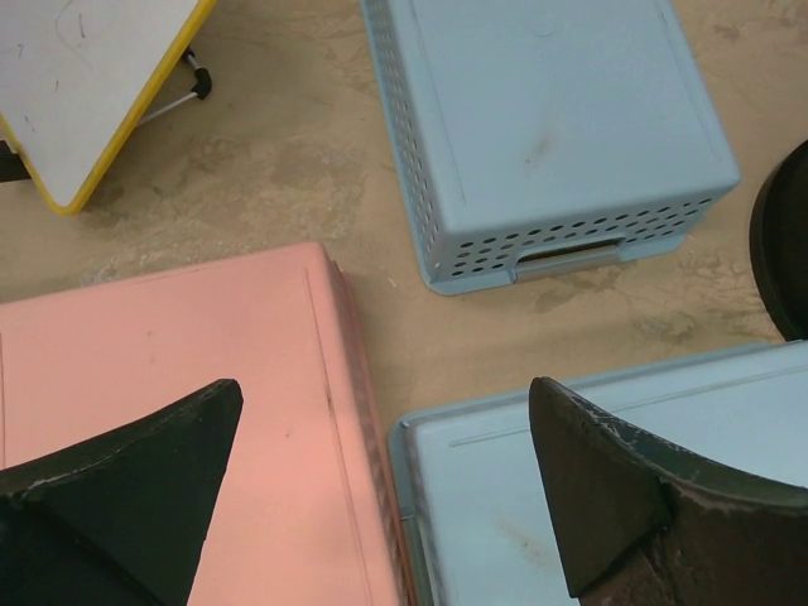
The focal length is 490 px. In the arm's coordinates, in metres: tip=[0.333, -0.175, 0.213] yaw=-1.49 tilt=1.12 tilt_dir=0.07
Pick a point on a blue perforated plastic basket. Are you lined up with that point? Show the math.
Blue perforated plastic basket: pixel (557, 133)
Spot straight below the gripper: (385, 425)
Offset right in the image ≈ 0.103 m
Offset up in the image ≈ 0.168 m
Image right, in the arm's axes = (cos(yaw), sin(yaw)) = (cos(-1.49), sin(-1.49)) = (0.081, -0.997)
Image up, in the arm's axes = (-sin(yaw), cos(yaw)) = (0.997, 0.081)
Move = offset right × image right + offset up × image up = 0.103 × (0.081, -0.997) + 0.168 × (0.997, 0.081) = (0.176, -0.089) m
Goal = tip + move = (0.333, -0.175) + (0.176, -0.089) = (0.509, -0.264) m
Length of the move = √(0.176² + (-0.089)²) = 0.197 m
Lined up (within 0.02 m)? 0.197 ≥ 0.02, so no
